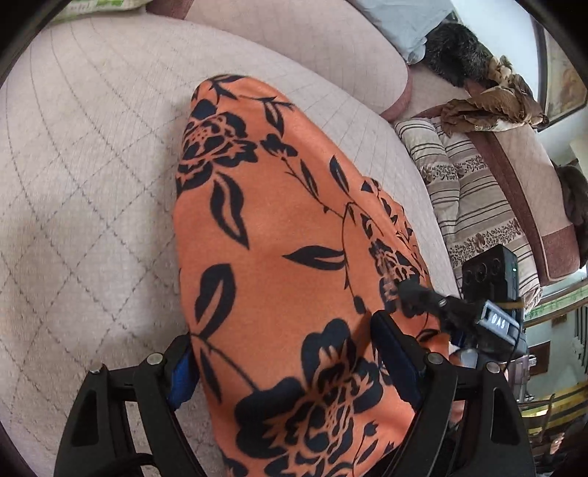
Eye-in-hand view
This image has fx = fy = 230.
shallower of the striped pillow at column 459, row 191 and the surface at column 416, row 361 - The surface at column 416, row 361.
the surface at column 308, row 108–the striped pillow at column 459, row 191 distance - 65.1 cm.
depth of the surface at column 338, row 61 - 42.0 cm.
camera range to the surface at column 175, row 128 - 14.1 cm.
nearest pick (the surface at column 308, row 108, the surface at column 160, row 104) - The surface at column 160, row 104.
